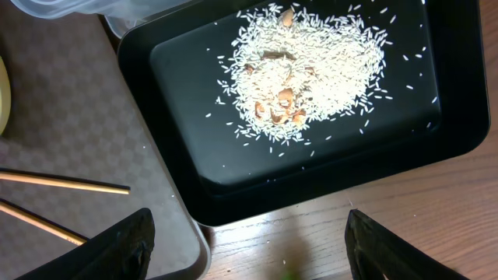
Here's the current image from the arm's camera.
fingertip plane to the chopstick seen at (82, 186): 6 in
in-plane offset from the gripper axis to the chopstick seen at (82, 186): left 7 in / down 4 in
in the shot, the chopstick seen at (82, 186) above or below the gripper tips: above
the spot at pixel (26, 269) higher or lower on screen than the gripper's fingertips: lower
